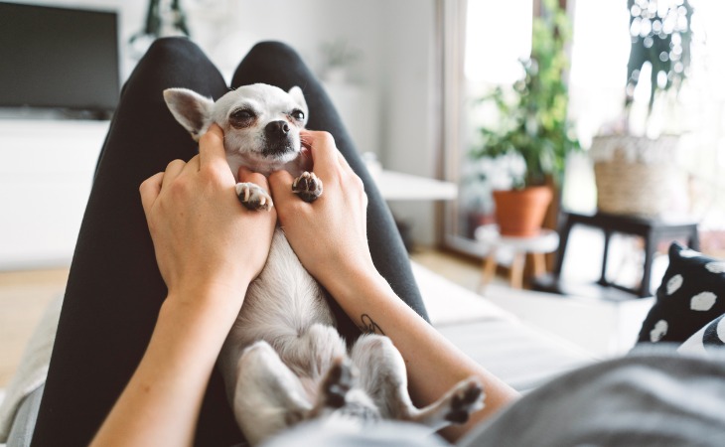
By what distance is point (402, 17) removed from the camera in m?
4.59

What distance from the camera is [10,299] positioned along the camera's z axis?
2969 millimetres

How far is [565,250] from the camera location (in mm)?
2643

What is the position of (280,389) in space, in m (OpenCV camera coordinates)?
(-0.10, 0.20, 0.63)

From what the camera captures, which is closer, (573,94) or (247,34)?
(573,94)

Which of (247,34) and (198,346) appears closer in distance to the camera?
(198,346)

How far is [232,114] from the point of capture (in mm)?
1074

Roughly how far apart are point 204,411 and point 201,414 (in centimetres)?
1

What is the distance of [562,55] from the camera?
296 cm

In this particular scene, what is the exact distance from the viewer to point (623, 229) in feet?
7.20

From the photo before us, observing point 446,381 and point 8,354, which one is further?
point 8,354

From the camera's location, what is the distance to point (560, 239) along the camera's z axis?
8.57 ft

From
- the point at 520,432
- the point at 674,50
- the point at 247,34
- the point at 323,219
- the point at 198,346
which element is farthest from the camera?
the point at 247,34

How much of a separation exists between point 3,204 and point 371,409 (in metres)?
3.63

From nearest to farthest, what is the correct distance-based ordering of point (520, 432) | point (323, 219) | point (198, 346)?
point (520, 432), point (198, 346), point (323, 219)

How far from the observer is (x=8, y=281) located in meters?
3.30

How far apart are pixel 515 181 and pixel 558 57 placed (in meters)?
0.74

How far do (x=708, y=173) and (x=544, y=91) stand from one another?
90cm

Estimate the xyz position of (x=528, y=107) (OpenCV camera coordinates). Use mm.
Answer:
(932, -648, 2912)

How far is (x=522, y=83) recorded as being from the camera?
294cm

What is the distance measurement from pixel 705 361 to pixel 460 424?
0.99ft

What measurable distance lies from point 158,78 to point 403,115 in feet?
12.5

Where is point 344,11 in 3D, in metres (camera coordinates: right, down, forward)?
(-0.17, -1.97, 4.82)
